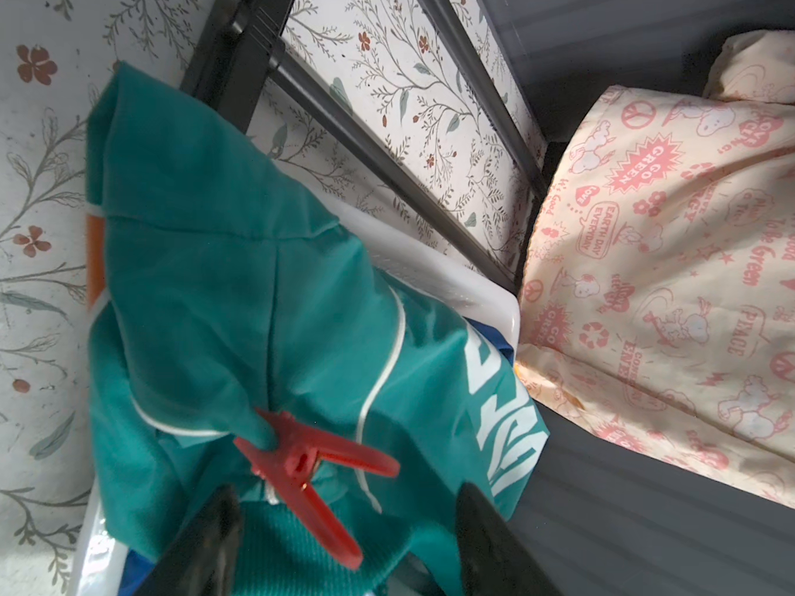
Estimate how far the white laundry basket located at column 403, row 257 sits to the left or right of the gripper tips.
right: 3.8 centimetres
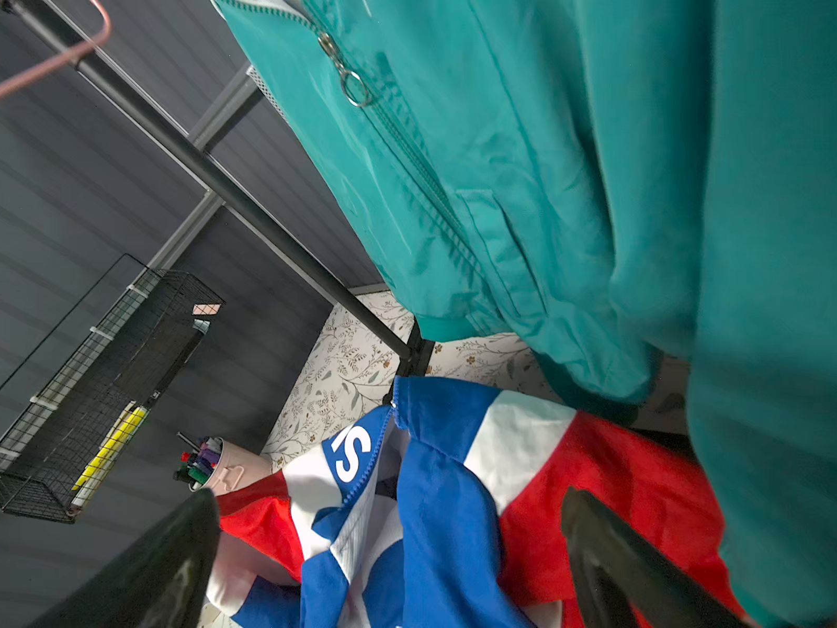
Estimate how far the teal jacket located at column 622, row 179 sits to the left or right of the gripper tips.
right: 6.4 centimetres
